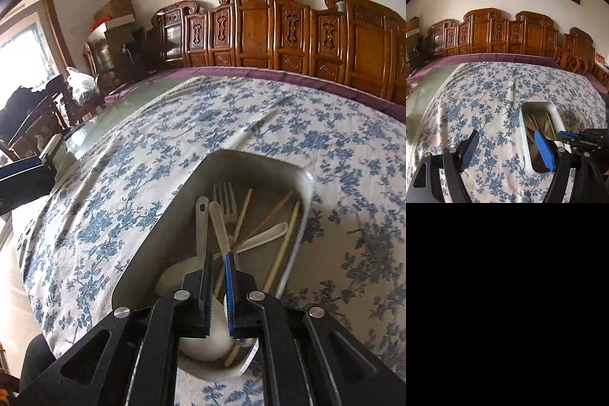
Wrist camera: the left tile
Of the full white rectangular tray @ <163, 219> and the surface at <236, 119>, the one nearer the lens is the full white rectangular tray @ <163, 219>.
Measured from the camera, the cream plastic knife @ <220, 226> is 20.3 cm away.
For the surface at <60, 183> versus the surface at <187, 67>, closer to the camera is the surface at <60, 183>.
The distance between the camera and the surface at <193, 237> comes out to 21.5 cm.
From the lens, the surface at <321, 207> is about 20.3 cm away.
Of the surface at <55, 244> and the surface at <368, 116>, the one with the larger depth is the surface at <368, 116>.
